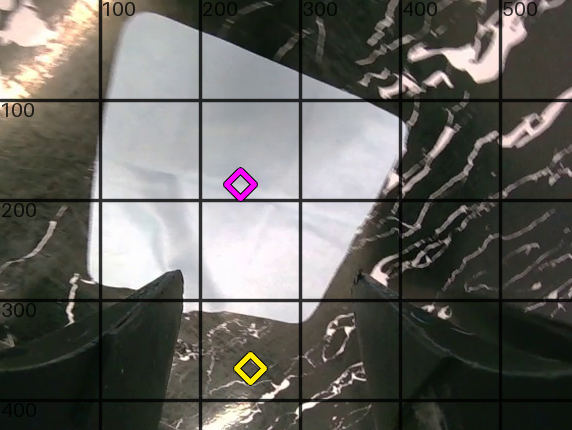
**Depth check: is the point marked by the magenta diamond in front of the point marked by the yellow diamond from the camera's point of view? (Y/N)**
Y

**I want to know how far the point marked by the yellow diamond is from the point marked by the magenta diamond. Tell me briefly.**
I get 5.2 in.

